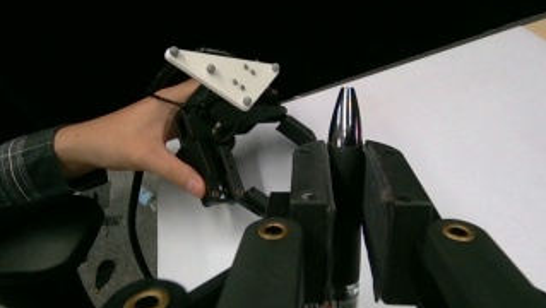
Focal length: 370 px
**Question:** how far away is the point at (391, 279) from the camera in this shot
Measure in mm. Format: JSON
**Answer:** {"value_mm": 74}

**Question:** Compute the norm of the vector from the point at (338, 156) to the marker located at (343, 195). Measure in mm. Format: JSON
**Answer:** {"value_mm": 11}

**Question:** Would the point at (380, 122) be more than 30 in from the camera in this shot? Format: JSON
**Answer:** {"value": false}

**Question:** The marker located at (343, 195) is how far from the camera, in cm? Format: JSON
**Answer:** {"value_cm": 10}

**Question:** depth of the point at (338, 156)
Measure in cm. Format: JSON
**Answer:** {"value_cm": 10}

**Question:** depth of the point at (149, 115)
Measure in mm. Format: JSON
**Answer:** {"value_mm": 339}

